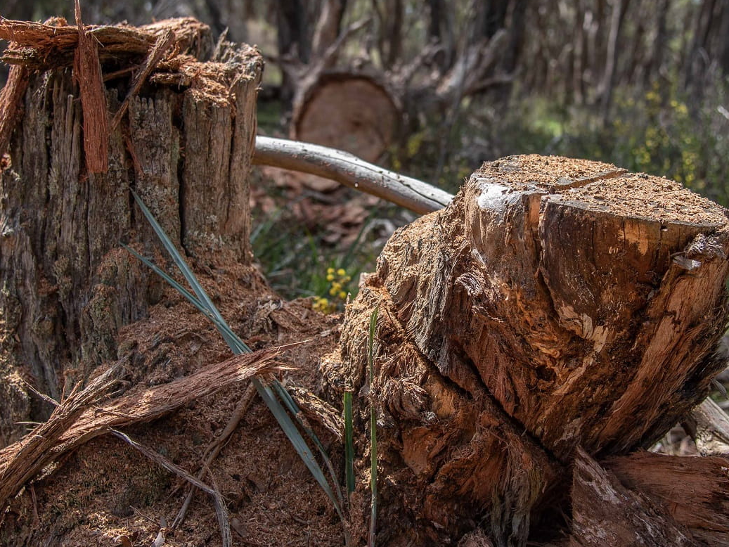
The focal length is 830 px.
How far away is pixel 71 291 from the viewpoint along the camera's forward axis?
2.11 meters

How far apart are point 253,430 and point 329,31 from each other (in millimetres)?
5622

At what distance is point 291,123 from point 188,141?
4.49m

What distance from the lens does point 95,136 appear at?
80.8 inches

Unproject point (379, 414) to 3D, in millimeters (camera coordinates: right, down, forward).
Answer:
(33, 300, 1793)

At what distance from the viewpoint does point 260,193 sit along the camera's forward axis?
4838 mm

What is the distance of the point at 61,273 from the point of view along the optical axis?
2.10 meters

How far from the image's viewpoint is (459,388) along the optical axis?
1740mm

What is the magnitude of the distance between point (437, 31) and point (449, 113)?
154 inches

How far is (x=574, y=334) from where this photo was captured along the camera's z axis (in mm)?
1584

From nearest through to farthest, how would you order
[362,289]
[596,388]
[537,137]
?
1. [596,388]
2. [362,289]
3. [537,137]

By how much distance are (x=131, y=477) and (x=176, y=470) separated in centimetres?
12

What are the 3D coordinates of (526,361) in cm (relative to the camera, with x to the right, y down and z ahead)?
(32, 17, 165)

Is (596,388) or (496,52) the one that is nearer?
(596,388)

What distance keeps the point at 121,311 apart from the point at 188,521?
0.56 meters

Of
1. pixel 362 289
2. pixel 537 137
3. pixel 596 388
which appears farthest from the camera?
pixel 537 137

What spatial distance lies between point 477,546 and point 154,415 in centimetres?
77

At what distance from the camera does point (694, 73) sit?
8021 millimetres

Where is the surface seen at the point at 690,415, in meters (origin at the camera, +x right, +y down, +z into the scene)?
(0.82, 0.36, 2.08)

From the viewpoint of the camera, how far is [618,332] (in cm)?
158

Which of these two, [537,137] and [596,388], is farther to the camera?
[537,137]

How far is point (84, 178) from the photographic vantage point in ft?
6.91
